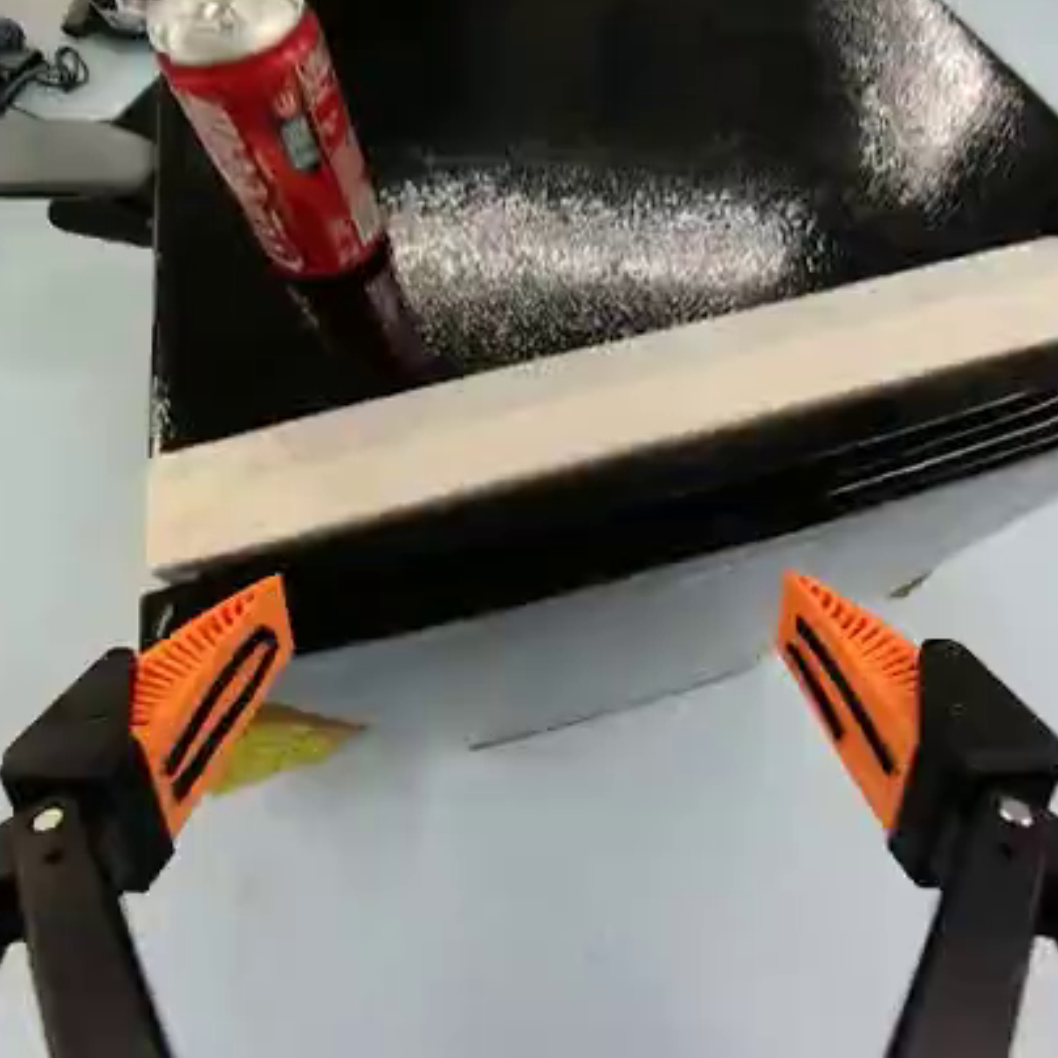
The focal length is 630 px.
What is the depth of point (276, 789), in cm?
93.2
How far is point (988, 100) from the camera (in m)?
0.334
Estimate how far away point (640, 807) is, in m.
0.896
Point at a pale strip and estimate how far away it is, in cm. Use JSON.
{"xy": [438, 443], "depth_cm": 25.3}
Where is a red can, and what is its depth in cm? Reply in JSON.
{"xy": [239, 43], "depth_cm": 21.3}
